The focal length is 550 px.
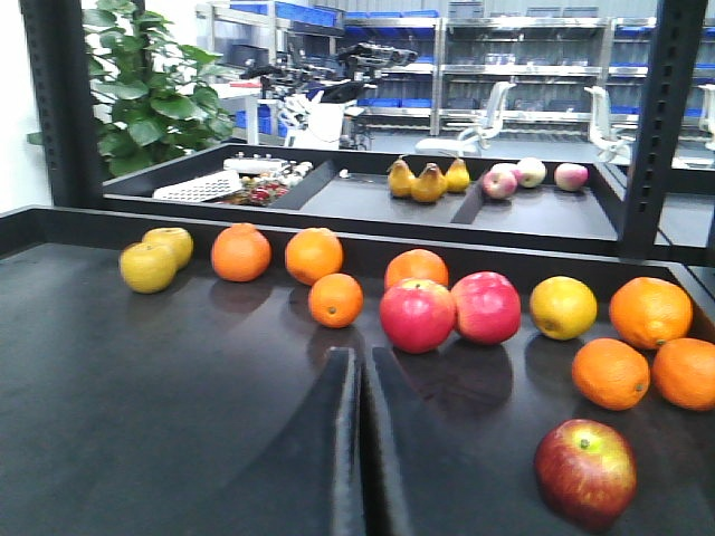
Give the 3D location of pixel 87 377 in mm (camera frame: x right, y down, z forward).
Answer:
(-306, 145, 637)

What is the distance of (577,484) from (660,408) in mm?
253

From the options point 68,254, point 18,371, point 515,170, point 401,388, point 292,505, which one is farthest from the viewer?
point 515,170

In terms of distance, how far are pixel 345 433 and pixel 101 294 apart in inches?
34.32

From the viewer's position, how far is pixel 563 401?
611 mm

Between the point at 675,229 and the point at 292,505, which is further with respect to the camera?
the point at 675,229

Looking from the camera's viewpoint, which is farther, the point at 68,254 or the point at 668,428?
the point at 68,254

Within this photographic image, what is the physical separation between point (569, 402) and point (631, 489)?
0.199 metres

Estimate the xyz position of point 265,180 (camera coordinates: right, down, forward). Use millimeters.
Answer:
(-242, -191, 1483)

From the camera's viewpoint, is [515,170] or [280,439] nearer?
[280,439]

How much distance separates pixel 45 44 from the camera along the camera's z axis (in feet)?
3.274

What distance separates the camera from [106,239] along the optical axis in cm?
105.0

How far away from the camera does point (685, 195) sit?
148.1 centimetres

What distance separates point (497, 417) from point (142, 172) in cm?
113.0

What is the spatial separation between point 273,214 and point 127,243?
0.901 feet

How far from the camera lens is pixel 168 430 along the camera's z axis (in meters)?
0.551

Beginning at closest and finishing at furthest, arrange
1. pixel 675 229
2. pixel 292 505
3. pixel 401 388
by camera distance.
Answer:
pixel 292 505 < pixel 401 388 < pixel 675 229

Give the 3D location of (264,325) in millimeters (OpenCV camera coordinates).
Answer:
(-127, 104, 769)

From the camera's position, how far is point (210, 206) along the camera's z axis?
3.621 ft

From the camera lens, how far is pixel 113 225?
3.407 feet

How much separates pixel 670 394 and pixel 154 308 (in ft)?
2.204

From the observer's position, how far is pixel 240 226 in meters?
0.915

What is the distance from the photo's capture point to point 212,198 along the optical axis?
1294mm
